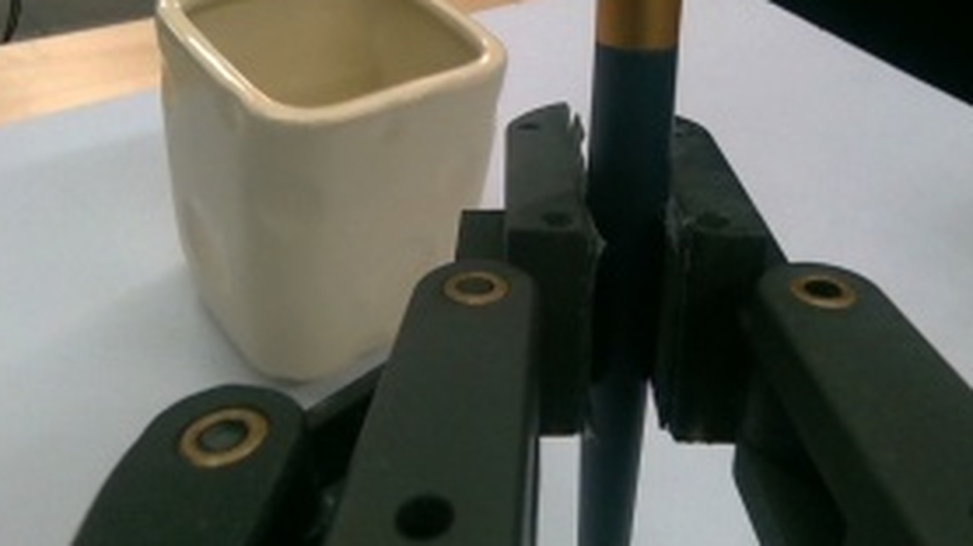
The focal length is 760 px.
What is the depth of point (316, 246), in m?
0.203
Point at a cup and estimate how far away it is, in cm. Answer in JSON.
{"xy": [330, 78], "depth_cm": 26.7}
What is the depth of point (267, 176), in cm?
19.0
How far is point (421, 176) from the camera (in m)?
0.214
